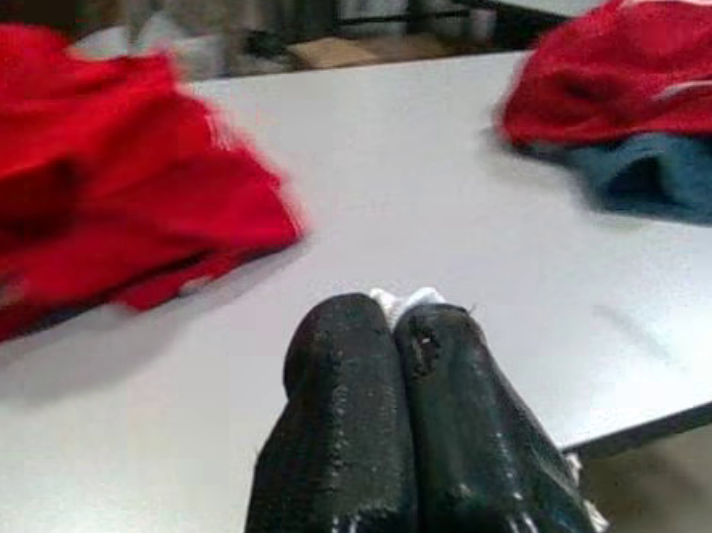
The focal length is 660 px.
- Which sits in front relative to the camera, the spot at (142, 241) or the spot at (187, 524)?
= spot at (187, 524)
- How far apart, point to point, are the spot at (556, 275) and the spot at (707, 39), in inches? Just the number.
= 12.5
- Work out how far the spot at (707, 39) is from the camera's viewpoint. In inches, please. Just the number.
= 23.4
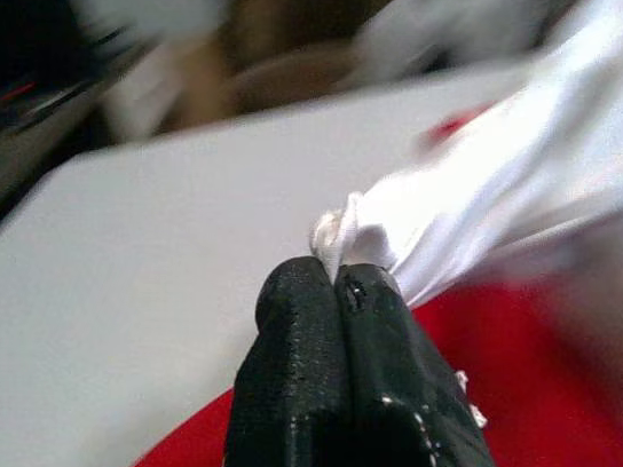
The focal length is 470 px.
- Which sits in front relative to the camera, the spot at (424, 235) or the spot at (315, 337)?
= spot at (315, 337)
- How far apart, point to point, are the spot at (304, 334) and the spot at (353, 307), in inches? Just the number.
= 0.4
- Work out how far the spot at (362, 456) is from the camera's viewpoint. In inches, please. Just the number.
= 2.4
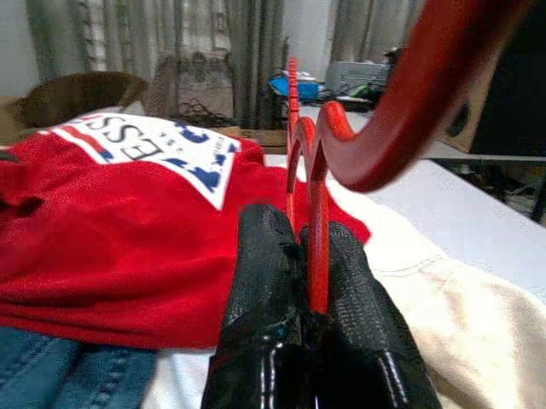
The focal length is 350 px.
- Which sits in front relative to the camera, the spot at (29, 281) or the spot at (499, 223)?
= spot at (29, 281)
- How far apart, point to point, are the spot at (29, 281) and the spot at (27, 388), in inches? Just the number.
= 1.9
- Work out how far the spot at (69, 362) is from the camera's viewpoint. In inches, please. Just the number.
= 7.0
